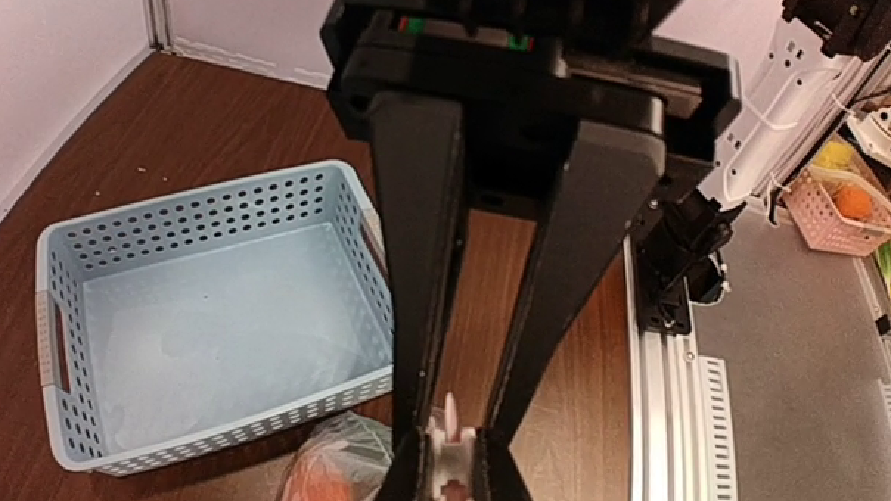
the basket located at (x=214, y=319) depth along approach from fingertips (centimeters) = 25.5
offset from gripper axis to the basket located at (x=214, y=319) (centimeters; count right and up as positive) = [-21.4, -18.1]
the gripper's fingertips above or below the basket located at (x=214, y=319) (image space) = below
